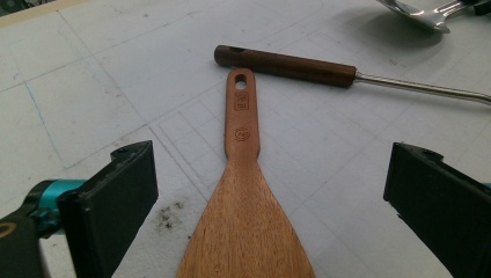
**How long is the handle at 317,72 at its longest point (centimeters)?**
Around 12.6 centimeters

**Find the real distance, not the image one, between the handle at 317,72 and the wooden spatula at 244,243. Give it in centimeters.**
Around 15.2 centimeters

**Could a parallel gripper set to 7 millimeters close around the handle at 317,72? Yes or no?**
No

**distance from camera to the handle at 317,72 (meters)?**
Around 0.215 meters

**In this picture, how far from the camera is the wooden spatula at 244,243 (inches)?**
Around 5.3 inches

